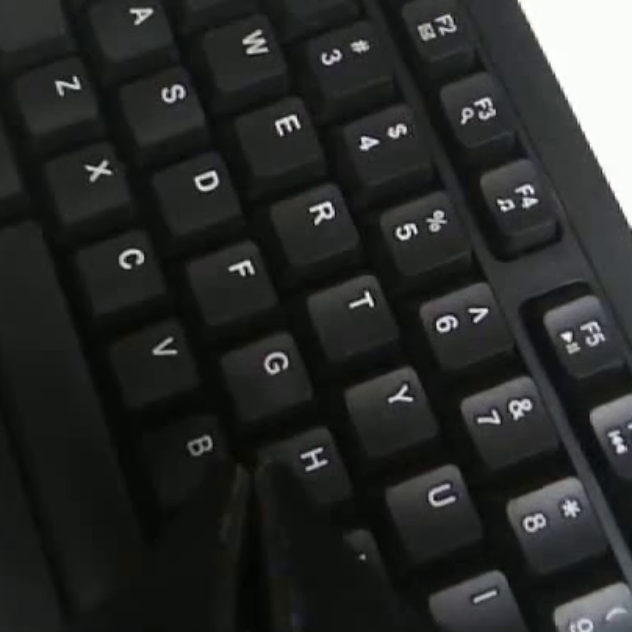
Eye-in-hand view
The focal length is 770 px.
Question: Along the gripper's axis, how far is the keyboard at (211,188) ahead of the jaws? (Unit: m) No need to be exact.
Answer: 0.05 m from the fingertips.

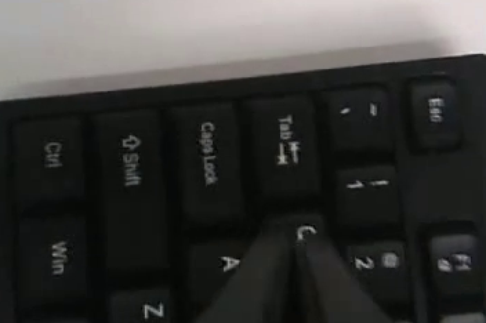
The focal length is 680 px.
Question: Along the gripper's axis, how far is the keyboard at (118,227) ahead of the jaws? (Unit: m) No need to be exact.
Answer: 0.04 m from the fingertips.

